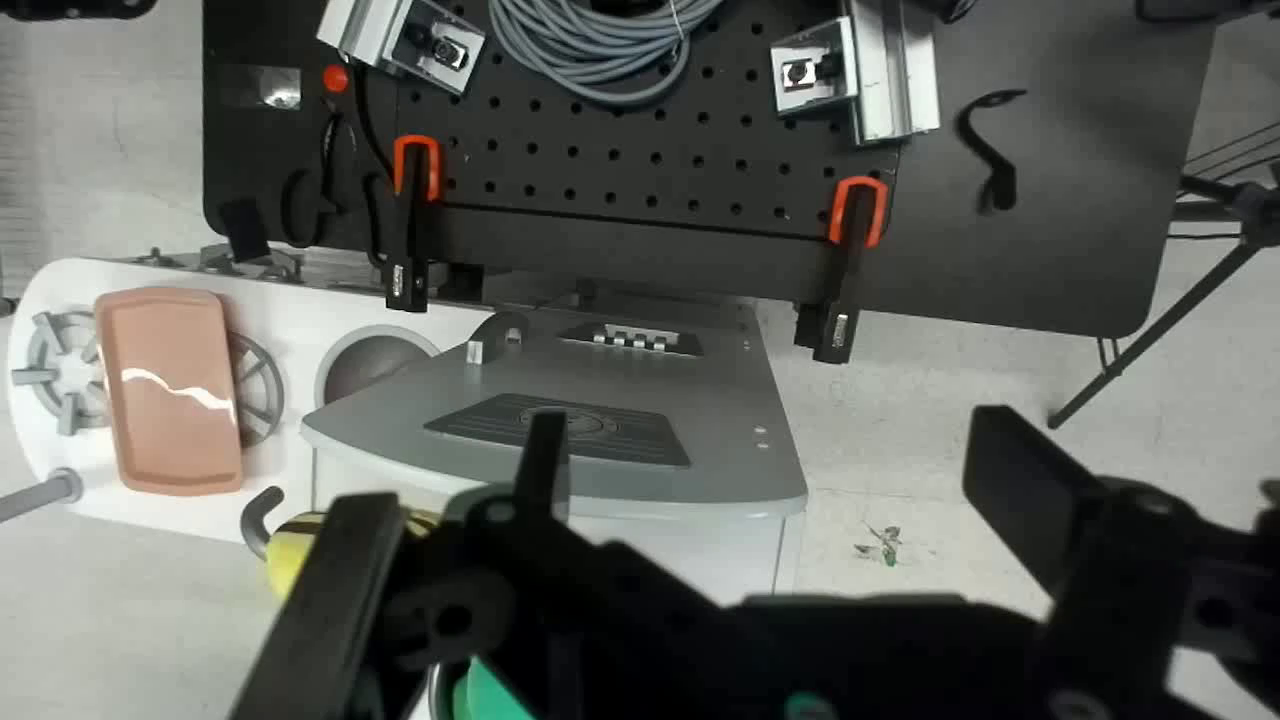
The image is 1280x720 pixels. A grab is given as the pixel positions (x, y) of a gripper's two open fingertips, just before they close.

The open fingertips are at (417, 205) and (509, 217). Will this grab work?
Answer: No

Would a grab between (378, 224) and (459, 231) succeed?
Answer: Yes

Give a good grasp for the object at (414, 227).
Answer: [[381, 232], [455, 235]]

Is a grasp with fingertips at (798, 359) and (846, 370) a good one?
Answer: No

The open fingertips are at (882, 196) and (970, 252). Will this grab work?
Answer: No

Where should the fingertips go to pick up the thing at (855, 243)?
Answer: [[810, 266], [873, 273]]

